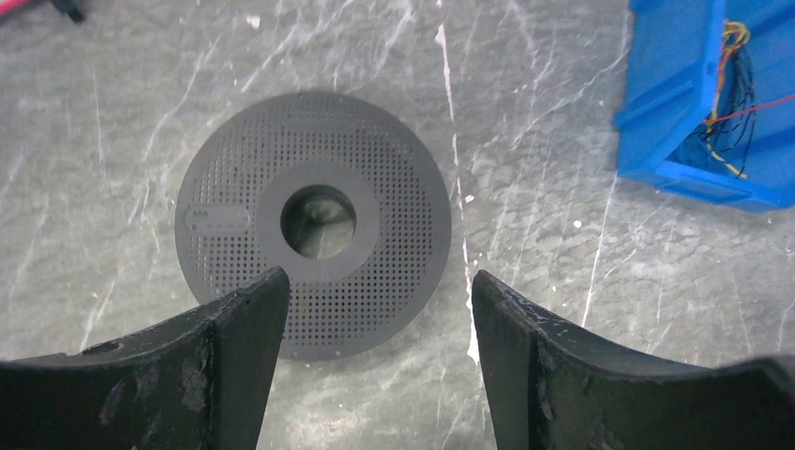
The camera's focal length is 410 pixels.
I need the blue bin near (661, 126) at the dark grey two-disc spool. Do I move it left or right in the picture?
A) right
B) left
B) left
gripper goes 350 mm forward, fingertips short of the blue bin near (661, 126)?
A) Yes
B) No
B) No
